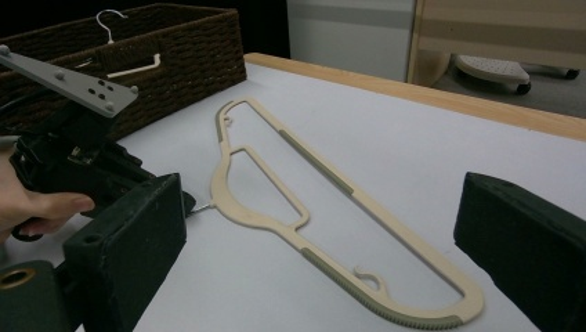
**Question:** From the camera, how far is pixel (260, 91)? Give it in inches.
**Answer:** approximately 20.1 in

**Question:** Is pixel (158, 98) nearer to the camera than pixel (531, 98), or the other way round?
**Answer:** pixel (158, 98)

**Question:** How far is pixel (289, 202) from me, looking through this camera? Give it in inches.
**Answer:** approximately 11.8 in

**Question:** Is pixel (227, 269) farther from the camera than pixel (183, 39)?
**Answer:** no

